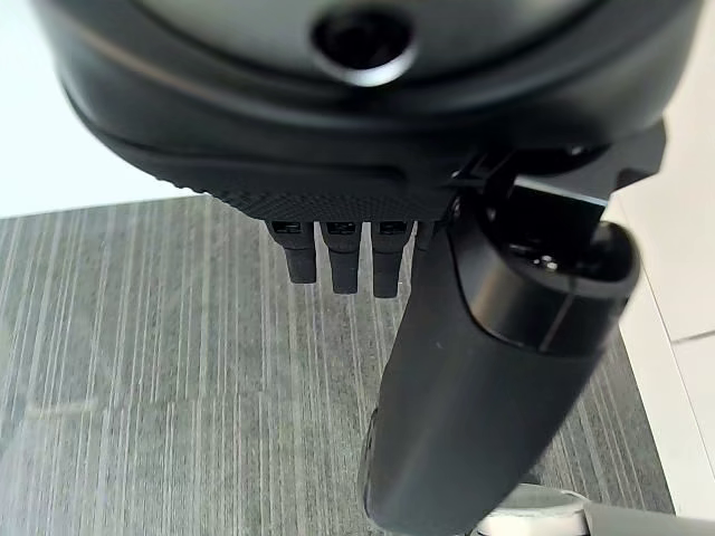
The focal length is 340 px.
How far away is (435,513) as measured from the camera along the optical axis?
93 millimetres

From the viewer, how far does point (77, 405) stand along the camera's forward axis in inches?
18.97

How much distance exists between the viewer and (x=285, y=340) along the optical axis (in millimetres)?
499

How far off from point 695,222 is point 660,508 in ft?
1.404

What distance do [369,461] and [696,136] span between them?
58.1 cm

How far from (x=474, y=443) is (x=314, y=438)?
1.440 ft

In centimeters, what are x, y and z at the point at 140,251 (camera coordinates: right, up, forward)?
(-37.9, 4.6, 55.0)

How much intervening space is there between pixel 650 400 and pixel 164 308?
0.788 metres

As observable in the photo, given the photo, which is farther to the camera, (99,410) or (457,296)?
(99,410)

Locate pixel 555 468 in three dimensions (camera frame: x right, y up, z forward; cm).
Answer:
(28.2, -29.2, 52.5)

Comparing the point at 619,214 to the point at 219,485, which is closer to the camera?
the point at 219,485

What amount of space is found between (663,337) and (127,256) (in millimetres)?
848

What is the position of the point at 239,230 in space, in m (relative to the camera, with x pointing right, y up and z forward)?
(-0.220, 0.082, 0.556)

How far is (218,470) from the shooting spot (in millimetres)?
454

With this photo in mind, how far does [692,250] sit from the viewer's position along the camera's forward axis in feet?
1.493

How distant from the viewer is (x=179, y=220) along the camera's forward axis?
22.27 inches

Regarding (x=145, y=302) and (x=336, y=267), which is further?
(x=145, y=302)

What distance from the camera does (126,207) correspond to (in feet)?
1.890

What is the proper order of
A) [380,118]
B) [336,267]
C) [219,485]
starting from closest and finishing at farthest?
[380,118] < [336,267] < [219,485]

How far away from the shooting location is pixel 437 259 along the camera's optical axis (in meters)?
0.064

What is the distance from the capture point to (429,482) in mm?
84

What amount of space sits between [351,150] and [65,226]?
2.392 feet

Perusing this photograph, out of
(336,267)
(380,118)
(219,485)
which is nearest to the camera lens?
(380,118)
